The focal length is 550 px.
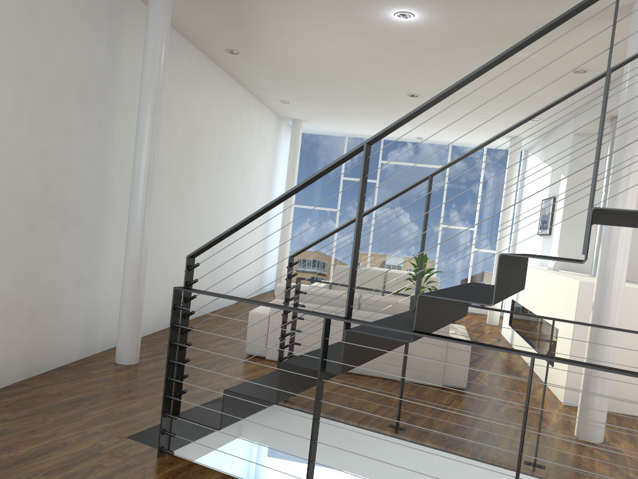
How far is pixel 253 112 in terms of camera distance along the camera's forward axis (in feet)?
20.9

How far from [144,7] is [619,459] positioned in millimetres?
4005

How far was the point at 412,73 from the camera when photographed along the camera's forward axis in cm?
476

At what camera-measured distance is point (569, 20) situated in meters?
3.31

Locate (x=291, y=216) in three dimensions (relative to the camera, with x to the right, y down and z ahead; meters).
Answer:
(-0.38, -0.51, 7.53)

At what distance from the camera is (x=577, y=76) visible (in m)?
4.33

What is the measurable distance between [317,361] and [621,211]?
117 cm

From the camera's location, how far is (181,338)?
2317mm

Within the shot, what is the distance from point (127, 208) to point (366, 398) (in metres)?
2.10

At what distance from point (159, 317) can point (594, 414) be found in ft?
10.7

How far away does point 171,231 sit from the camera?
4.63 metres

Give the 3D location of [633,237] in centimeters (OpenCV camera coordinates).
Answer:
(301, -15, 529)

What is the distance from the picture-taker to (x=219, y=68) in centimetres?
523

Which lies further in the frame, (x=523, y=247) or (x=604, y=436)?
(x=523, y=247)

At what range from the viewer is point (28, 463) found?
2108 mm

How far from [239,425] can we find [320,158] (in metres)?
5.80

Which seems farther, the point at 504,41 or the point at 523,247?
the point at 523,247

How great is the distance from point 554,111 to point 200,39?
11.4ft

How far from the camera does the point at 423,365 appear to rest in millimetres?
3836

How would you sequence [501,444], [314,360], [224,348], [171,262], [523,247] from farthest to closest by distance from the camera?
1. [523,247]
2. [171,262]
3. [224,348]
4. [501,444]
5. [314,360]

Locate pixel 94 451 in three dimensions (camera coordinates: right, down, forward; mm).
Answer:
(-923, 810, 2269)

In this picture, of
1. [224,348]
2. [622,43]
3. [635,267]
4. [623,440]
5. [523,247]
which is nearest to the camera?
[623,440]

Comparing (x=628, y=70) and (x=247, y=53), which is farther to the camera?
(x=247, y=53)
